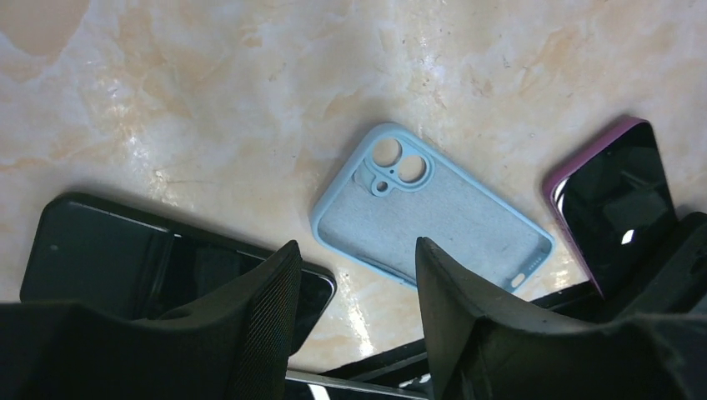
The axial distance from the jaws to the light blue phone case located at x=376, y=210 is 0.045 m.
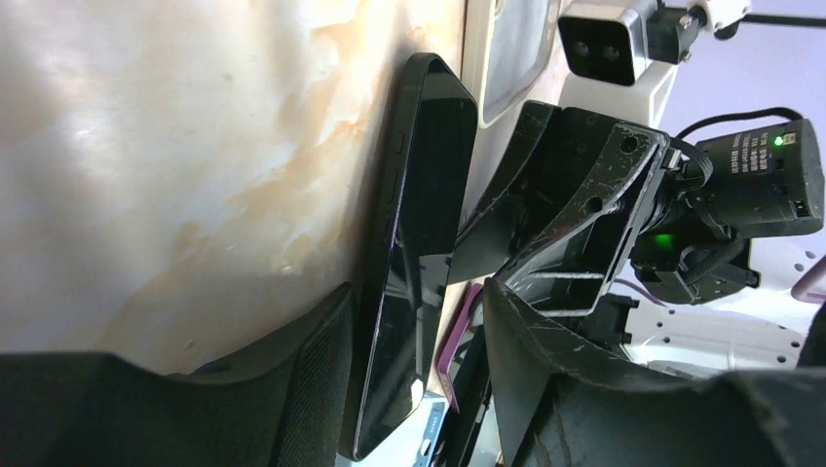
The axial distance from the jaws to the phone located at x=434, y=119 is 0.044 m.
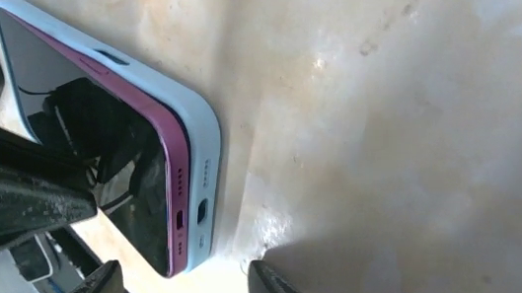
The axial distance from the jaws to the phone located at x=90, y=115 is 0.052 m.
